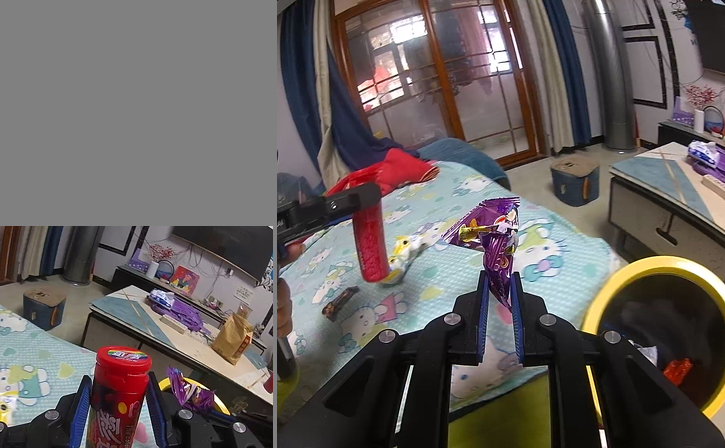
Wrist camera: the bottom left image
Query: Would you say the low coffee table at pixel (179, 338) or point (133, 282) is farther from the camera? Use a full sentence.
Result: Depth comparison of the low coffee table at pixel (179, 338) and point (133, 282): the farther is point (133, 282).
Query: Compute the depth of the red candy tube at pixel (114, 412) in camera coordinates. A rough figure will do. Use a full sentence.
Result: Relative to the camera, the red candy tube at pixel (114, 412) sits at a depth of 0.10 m.
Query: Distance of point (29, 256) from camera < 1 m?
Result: No
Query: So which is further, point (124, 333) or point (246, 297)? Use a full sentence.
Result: Between point (124, 333) and point (246, 297), the one lying at greater depth is point (246, 297).
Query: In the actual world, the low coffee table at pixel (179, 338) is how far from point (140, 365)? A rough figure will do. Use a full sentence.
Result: A string stretched from the low coffee table at pixel (179, 338) to point (140, 365) would measure 0.89 m.
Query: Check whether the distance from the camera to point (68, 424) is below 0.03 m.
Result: No
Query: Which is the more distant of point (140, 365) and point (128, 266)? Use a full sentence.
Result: As for point (140, 365) and point (128, 266), the farther away is point (128, 266).
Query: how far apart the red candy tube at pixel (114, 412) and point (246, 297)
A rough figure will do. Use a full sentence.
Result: The Euclidean distance from the red candy tube at pixel (114, 412) to point (246, 297) measures 2.42 m.
